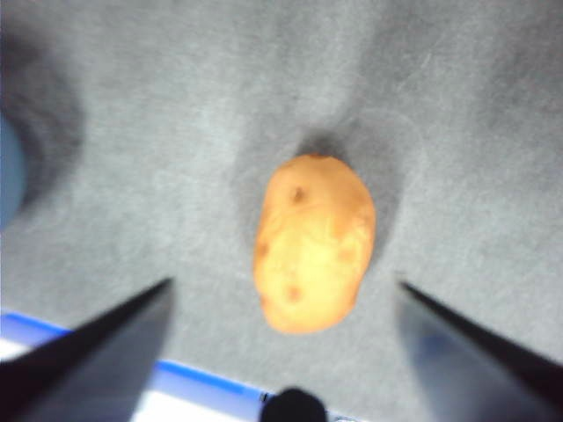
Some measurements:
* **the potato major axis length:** 3.6 inches
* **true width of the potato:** 2.3 inches
